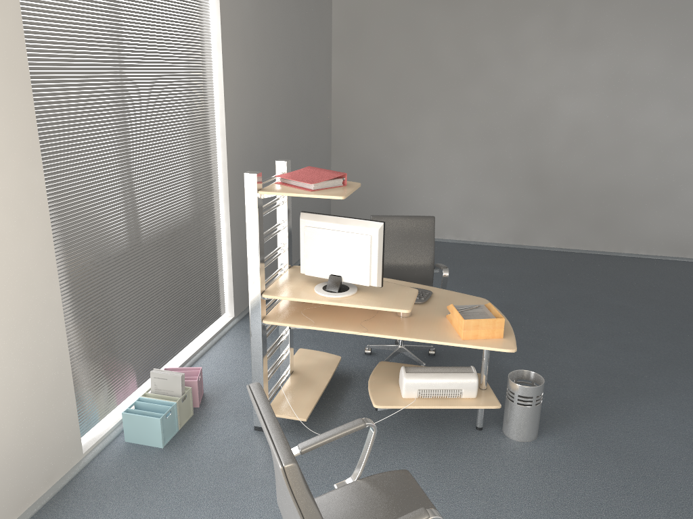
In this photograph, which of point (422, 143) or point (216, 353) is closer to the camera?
point (216, 353)

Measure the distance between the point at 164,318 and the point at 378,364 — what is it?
152 centimetres

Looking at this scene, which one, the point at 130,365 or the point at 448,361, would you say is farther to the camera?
the point at 448,361

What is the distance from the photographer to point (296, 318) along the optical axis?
3423 millimetres

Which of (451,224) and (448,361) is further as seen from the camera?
(451,224)

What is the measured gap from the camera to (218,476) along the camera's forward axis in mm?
3222

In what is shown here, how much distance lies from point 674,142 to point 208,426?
5932mm

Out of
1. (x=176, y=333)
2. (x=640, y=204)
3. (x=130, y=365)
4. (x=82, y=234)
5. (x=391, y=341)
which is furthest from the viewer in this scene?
(x=640, y=204)

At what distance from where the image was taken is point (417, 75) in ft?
23.6

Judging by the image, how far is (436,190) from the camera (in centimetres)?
753

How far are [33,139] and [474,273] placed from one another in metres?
4.74

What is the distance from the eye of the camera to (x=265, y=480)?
3.20 meters

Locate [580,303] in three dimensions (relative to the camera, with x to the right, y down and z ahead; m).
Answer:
(2.22, 0.41, 5.70)

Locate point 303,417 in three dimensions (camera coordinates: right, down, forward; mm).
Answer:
(-253, 929, 3527)

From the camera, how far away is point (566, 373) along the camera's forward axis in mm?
4370

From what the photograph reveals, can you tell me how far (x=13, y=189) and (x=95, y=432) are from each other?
61.6 inches

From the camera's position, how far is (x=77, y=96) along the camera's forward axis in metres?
3.11

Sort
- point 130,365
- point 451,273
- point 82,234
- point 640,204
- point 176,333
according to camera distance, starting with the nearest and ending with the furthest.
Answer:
point 82,234 < point 130,365 < point 176,333 < point 451,273 < point 640,204

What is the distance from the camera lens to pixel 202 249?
461 centimetres

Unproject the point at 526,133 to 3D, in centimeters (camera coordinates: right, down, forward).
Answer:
(212, -149, 707)

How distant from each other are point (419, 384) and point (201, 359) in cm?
186

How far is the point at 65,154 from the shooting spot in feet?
10.1

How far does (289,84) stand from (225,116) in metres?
1.53
